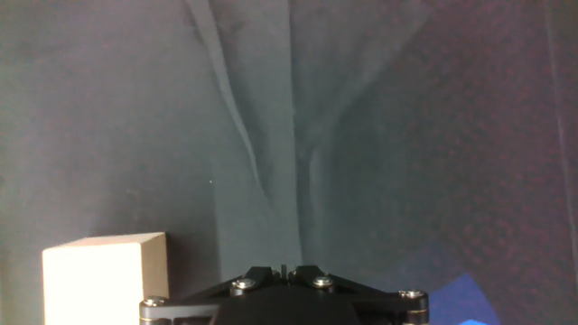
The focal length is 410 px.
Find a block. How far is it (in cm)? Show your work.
Location: (103, 271)
Opposite edges: (43, 283), (167, 277)
Span in pixels = √((167 - 43)² + (283 - 277)²) = 124 px
Physical span ≈ 7.8 cm
Depth = focal length · physical span / span in pixels = 410 · 7.8 / 124 = 25.8 cm
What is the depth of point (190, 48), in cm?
31.5
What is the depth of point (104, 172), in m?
0.31
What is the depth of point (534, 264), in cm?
31.2
